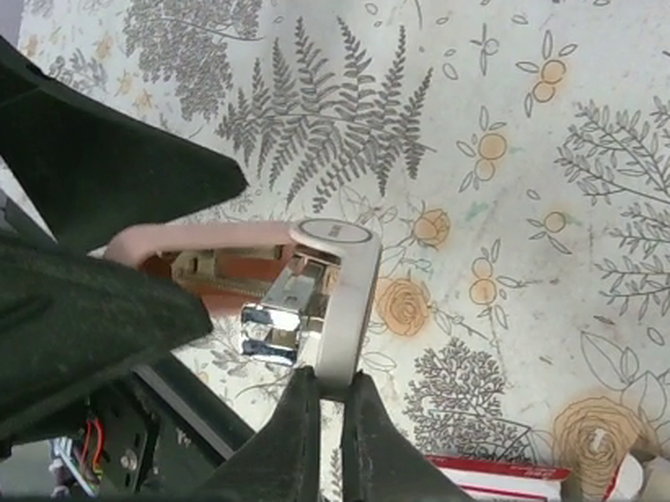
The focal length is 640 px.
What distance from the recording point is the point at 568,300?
247mm

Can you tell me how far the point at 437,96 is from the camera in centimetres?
29.2

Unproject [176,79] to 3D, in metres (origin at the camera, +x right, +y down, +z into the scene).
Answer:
(-0.105, -0.113, 0.434)

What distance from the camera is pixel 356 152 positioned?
32.4 centimetres

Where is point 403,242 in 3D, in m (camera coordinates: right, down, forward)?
(0.032, -0.004, 0.302)

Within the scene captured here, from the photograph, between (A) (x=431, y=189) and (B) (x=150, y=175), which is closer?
(B) (x=150, y=175)

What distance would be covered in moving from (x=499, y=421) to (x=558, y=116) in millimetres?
126

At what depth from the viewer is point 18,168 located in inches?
9.00

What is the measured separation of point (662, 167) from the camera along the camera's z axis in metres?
0.226

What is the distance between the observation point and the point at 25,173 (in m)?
0.230

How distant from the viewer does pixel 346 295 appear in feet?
0.467

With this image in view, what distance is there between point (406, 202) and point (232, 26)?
172 mm

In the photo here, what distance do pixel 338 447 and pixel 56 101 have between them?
0.573ft

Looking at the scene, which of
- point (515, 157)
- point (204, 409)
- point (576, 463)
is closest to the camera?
point (576, 463)

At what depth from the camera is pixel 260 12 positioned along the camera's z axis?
1.238 feet

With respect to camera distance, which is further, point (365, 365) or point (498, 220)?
point (365, 365)

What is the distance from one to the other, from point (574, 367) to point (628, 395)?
22 mm

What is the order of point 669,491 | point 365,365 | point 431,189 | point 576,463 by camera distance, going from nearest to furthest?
1. point 669,491
2. point 576,463
3. point 431,189
4. point 365,365

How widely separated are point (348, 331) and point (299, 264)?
0.112 feet

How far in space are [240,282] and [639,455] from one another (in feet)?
0.531

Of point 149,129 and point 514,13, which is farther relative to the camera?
point 514,13

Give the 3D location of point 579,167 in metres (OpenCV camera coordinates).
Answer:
(0.093, -0.032, 0.246)

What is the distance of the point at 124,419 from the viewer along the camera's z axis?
0.456m
